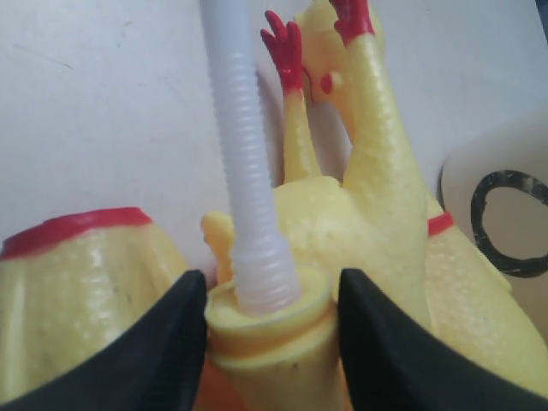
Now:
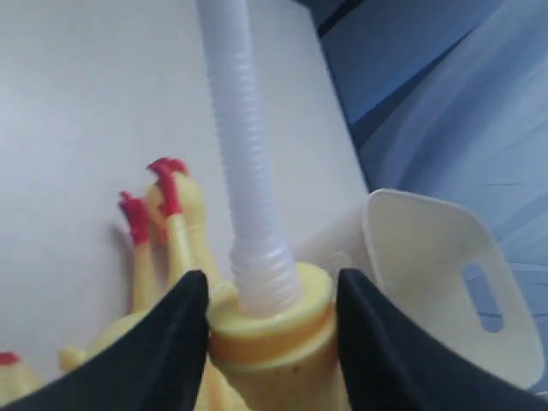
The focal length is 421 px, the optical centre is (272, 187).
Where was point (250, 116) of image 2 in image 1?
moved
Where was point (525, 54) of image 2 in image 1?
out of view
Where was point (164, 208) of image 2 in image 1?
[347, 26]
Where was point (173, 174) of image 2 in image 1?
out of view
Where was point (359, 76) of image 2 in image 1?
out of view
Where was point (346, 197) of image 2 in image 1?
[529, 76]
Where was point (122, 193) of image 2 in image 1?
[268, 15]
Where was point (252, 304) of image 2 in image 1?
moved
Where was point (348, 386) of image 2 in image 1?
on the gripper
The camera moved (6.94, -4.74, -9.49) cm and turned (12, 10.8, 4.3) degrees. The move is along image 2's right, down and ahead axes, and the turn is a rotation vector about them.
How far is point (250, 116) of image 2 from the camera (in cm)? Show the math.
In image 1: it moved, so can't triangulate
Depth by eye ≈ 10.0 cm
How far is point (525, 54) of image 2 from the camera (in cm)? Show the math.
In image 1: out of view, so can't triangulate
Depth by eye ≈ 71.0 cm
